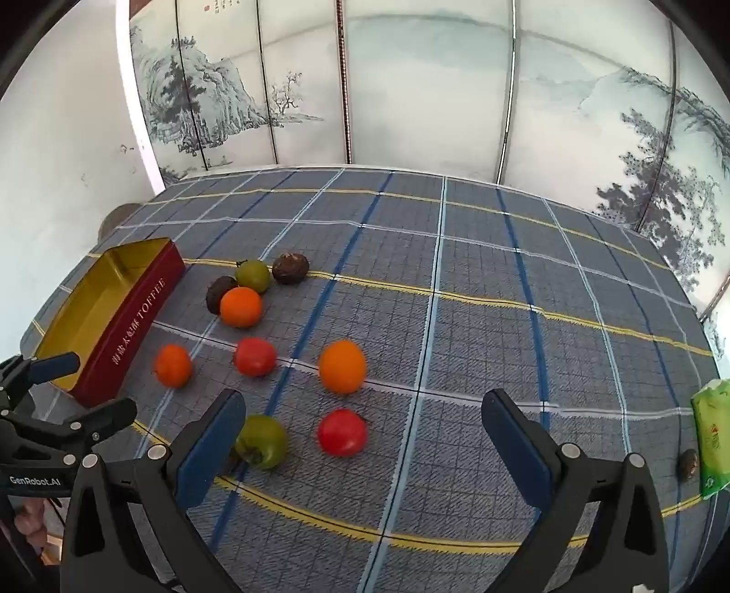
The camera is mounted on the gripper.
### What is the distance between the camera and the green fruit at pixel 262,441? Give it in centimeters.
15

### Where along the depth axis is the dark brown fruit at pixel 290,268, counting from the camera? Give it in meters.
0.28

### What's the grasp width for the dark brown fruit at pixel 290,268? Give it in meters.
0.04

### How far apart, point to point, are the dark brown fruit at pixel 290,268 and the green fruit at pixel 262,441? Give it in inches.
7

